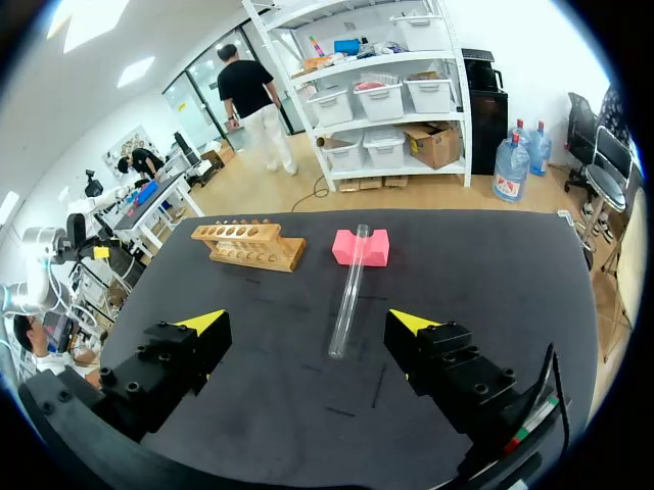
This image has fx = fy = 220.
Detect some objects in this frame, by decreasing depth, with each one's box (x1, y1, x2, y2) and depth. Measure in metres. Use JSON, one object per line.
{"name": "cardboard box", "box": [219, 140, 235, 163], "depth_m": 3.885}
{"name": "cardboard box", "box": [338, 179, 360, 192], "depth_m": 1.796}
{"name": "cardboard box", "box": [360, 177, 382, 190], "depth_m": 1.675}
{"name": "cardboard box", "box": [384, 176, 409, 188], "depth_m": 1.593}
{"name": "white plastic storage bin", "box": [322, 131, 365, 172], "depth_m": 1.573}
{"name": "white plastic storage bin", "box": [363, 129, 406, 168], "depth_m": 1.362}
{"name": "white plastic storage bin", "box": [308, 87, 354, 127], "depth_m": 1.255}
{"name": "cardboard box", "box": [398, 122, 461, 169], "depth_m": 1.186}
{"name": "white plastic storage bin", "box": [354, 83, 404, 121], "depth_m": 1.082}
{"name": "white plastic storage bin", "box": [405, 79, 452, 113], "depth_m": 0.948}
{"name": "wooden test tube rack", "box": [191, 219, 306, 273], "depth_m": 0.485}
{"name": "pink block", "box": [332, 230, 389, 266], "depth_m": 0.293}
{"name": "glass test tube", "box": [328, 224, 370, 359], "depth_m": 0.251}

